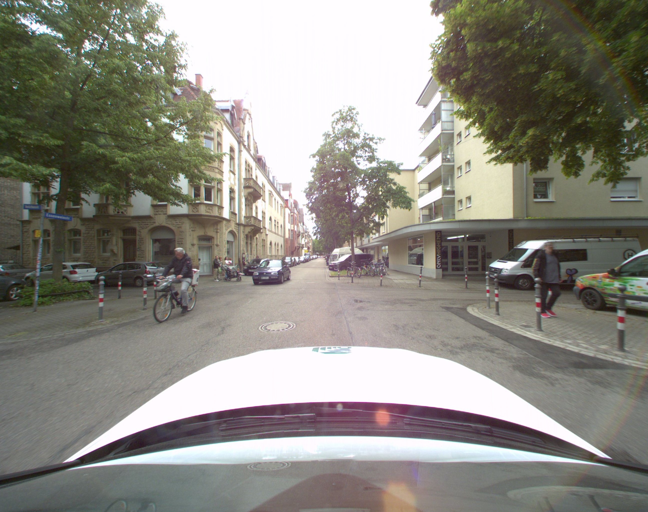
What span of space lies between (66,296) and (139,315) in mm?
5049

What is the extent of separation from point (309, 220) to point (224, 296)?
116 ft

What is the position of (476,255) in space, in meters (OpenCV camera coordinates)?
(10.99, 0.05, 18.07)

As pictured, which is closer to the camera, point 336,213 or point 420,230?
point 420,230

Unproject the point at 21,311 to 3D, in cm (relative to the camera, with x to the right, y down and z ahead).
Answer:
(-866, 158, 684)

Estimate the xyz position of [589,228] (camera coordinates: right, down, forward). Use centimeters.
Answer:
(1570, -152, 1456)

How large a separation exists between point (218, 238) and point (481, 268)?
1948 cm

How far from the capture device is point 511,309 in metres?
6.53

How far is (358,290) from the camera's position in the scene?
10.4 meters

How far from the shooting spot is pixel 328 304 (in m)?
7.20

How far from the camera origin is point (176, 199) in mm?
10014

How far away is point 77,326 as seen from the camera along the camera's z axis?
5337mm

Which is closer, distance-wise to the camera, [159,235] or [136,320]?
[136,320]

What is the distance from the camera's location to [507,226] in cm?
1396

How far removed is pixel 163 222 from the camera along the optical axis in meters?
17.8

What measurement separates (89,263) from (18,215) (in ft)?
54.8

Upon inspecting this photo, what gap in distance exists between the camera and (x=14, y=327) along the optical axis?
5.33 meters

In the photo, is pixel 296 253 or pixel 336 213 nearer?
pixel 336 213

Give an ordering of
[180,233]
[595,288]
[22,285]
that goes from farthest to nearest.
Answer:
[180,233] > [22,285] > [595,288]

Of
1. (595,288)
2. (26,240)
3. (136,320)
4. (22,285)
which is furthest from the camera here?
(26,240)

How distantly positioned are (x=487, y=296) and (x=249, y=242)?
2197cm

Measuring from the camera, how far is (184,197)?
10.1m

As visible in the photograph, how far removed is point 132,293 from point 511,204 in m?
20.6
